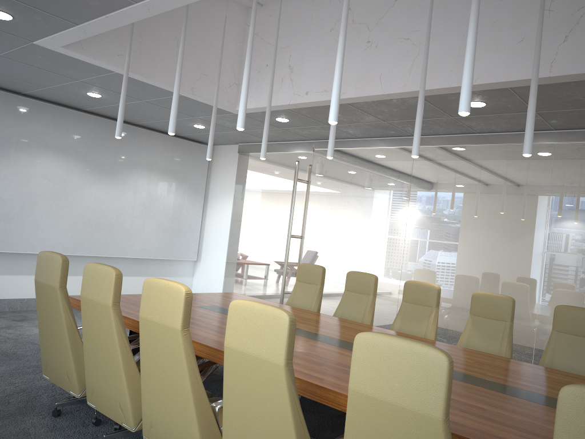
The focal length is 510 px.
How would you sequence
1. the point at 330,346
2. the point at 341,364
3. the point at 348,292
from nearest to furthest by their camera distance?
the point at 341,364, the point at 330,346, the point at 348,292

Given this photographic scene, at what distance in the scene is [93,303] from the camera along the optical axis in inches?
142

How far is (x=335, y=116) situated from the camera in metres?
3.74

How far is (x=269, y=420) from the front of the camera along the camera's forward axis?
2560 mm

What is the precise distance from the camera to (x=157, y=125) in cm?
948

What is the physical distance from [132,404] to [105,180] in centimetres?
639

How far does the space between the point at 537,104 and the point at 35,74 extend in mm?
6311

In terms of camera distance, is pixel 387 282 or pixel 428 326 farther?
pixel 387 282

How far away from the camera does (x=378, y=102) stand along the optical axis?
6.23m

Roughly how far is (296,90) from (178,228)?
4.86 meters

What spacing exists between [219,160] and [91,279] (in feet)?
24.5

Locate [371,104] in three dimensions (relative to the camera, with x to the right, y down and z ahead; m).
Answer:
(0.99, -1.44, 6.38)

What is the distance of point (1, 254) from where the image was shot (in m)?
8.13

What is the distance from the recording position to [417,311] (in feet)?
18.7

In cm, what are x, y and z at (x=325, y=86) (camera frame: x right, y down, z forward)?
(42, -167, 638)

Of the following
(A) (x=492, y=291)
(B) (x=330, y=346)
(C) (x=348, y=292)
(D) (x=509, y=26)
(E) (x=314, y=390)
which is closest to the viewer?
(E) (x=314, y=390)

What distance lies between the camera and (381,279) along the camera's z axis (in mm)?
8055

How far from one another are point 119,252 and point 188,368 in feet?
23.0

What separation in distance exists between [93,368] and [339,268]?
17.5ft

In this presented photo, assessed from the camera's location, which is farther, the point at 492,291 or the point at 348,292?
the point at 492,291

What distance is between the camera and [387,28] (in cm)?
587

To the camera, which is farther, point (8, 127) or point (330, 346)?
point (8, 127)

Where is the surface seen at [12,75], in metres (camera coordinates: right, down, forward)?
(-3.86, -1.98, 6.99)
